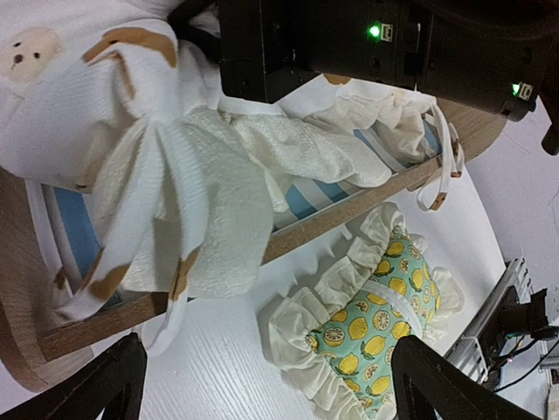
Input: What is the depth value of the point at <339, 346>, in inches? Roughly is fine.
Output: About 10 inches.
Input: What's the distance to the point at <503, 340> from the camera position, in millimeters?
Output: About 408 millimeters.
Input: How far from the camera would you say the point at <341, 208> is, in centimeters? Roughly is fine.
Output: About 22 centimeters.
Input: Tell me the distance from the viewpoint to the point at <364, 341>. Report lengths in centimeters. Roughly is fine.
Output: About 26 centimeters.
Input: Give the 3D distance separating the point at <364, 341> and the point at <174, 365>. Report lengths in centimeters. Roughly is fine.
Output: About 18 centimeters.
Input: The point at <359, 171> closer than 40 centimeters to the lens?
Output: Yes.
